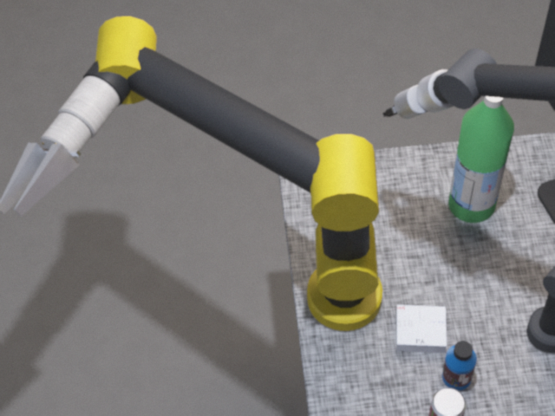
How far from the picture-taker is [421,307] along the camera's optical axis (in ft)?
6.309

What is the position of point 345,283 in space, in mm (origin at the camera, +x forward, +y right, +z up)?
(1817, 111, -124)

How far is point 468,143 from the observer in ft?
6.166

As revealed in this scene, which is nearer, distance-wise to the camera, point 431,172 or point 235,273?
point 431,172

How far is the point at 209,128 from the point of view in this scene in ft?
5.772

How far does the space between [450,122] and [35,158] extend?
1.559 m

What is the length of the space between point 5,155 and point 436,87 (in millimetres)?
1758

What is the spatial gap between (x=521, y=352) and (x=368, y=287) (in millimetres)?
300

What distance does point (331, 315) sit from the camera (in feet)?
6.261

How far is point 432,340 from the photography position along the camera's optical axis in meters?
1.886

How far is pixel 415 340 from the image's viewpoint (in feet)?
6.192

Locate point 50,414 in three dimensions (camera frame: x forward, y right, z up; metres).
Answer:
(2.610, -0.530, -0.484)

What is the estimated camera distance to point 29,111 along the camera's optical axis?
313.5 centimetres

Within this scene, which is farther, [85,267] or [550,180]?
[85,267]

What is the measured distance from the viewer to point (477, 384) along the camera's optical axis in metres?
1.867

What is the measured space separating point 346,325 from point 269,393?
0.768m

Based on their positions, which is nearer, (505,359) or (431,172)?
(505,359)

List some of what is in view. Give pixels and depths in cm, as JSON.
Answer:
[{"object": "box", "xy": [421, 328], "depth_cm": 189.9}]
